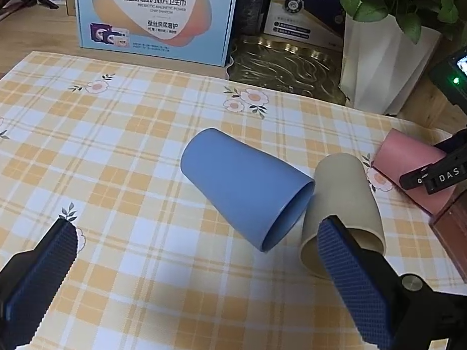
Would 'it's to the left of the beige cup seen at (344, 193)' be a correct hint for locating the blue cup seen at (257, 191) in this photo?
yes
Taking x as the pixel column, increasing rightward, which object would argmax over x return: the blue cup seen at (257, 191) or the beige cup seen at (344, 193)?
the beige cup
